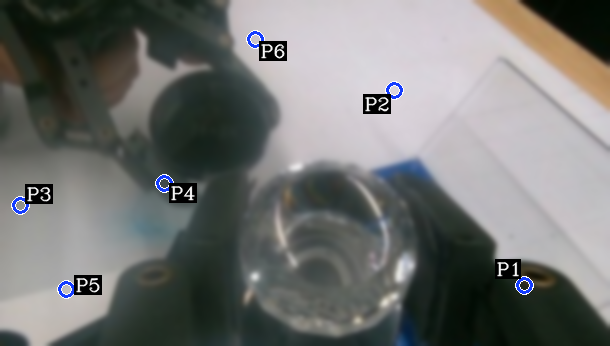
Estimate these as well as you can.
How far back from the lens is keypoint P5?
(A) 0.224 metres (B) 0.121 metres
A
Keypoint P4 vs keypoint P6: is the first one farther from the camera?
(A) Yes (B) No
B
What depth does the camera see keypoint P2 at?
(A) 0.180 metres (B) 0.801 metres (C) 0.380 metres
C
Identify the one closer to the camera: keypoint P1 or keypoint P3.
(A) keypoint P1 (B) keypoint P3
A
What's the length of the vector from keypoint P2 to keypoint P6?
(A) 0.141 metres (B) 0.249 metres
A
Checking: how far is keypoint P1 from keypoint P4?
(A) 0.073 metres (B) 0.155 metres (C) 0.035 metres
B
